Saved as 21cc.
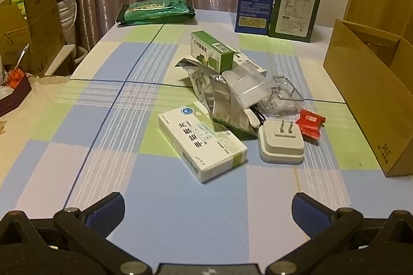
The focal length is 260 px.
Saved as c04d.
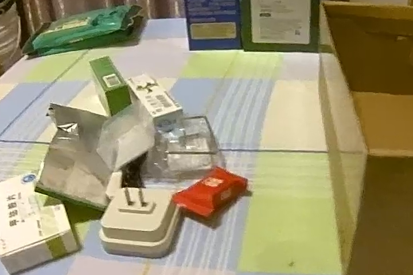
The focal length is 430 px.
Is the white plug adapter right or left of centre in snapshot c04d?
left
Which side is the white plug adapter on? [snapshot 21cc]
right
